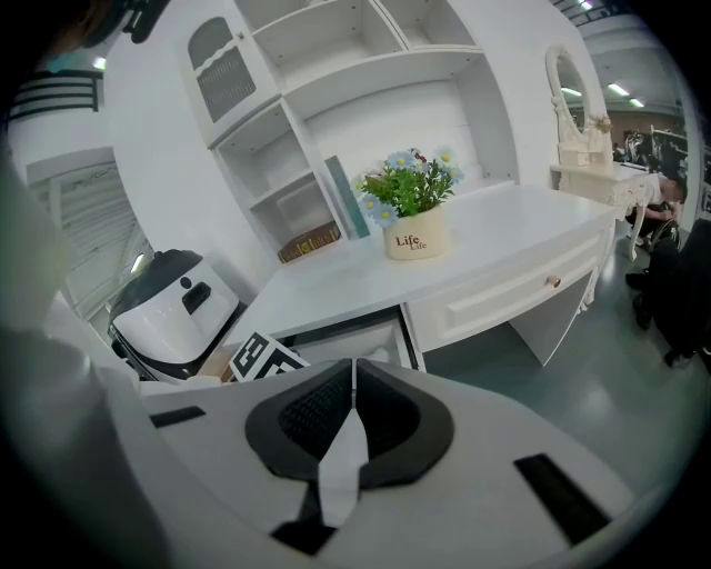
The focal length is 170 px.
How much distance separates the camera from the spot at 261,221? Give it in centimetres.

about 54.0 centimeters

What's the depth to the spot at 451,313? Give it in centimetres.

about 25.4 centimeters

If I'm looking through this camera, how far away is the spot at 234,228? Give it in centimetres.

about 75.4 centimeters

Can you tell if the spot at 337,148 is more than 40 centimeters away from the camera?

yes

Does the spot at 442,329 appear closer to the camera than the spot at 443,186 in this picture?

no

how far between the spot at 496,230 and the spot at 261,221
Give it in centimetres.

about 68.2 centimeters

